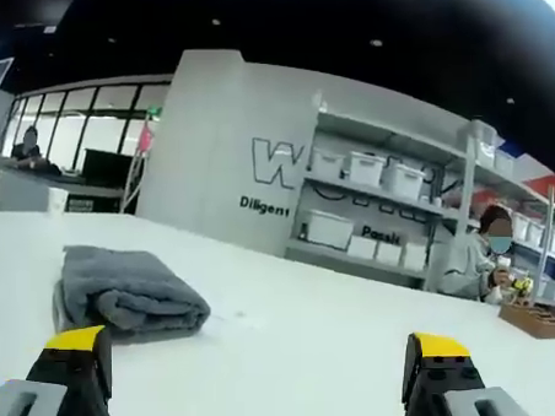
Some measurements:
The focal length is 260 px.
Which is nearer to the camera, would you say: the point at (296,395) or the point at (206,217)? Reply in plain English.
It looks like the point at (296,395) is nearer.
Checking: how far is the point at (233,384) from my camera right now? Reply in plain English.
Roughly 0.20 m from the viewpoint.
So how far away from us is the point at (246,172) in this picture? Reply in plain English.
It's about 2.70 m away.
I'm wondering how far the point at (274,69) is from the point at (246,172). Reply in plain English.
Best guess: 1.29 m.
